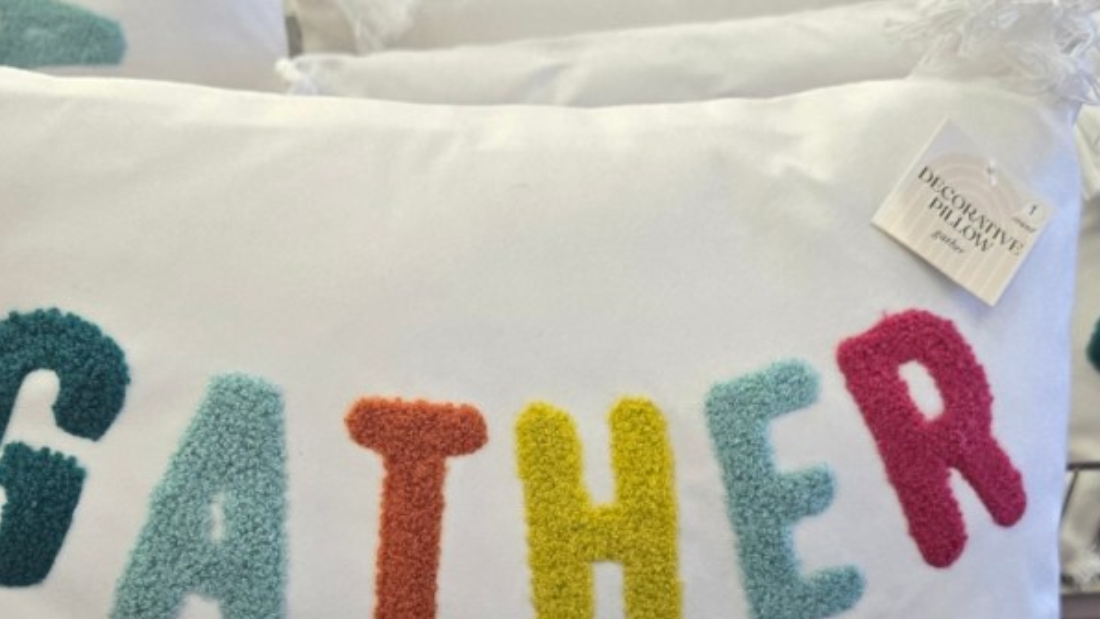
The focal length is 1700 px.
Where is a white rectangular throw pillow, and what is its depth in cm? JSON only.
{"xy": [424, 473], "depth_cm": 45.1}
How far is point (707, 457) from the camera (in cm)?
45.6
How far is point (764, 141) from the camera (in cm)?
47.0
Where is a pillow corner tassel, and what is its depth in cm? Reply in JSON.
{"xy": [1039, 43], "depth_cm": 47.4}
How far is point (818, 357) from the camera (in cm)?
46.1
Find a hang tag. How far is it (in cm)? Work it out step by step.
Location: (964, 215)
Endpoints: (912, 163), (1017, 268)
Apparent span = sqrt((1017 - 912)^2 + (268 - 163)^2) = 148 px
True span ≈ 4.1 cm
Depth = focal length * true span / apparent span = 1700 * 4.1 / 148 = 47.1 cm
